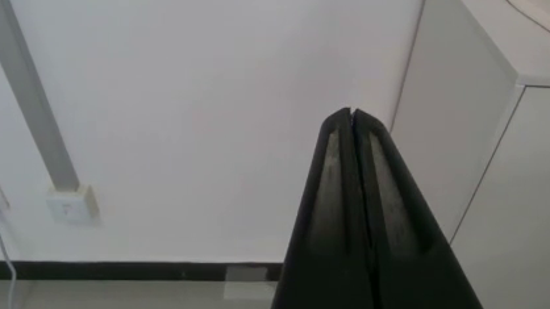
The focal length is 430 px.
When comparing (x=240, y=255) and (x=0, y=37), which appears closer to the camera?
(x=0, y=37)

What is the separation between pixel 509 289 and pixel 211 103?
21.03 inches

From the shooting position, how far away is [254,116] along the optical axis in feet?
2.44

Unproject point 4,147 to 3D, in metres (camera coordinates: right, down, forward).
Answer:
(-0.475, -0.013, 0.807)

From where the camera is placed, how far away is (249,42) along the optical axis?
0.65 m

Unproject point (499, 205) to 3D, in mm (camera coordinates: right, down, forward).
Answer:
(247, 57, 452)

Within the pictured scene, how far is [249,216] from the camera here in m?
0.92

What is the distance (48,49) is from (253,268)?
636 mm

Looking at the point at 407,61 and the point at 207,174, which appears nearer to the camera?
the point at 407,61

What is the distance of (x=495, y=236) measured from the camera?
488mm

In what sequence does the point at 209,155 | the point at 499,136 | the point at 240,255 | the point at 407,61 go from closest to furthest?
the point at 499,136, the point at 407,61, the point at 209,155, the point at 240,255

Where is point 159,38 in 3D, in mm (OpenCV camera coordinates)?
(-169, -172, 653)

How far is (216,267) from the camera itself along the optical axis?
103.5cm

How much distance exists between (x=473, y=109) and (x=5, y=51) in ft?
2.11

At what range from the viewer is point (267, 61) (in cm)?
67.3

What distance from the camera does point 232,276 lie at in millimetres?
1058

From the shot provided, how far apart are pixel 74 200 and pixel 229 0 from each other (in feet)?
1.63

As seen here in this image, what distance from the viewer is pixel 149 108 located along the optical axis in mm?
738

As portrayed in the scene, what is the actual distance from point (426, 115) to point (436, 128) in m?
0.04

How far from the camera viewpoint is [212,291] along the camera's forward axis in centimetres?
105.5

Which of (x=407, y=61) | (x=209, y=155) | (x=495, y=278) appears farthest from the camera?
(x=209, y=155)

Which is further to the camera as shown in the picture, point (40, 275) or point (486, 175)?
point (40, 275)

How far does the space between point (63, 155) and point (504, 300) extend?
2.500 ft
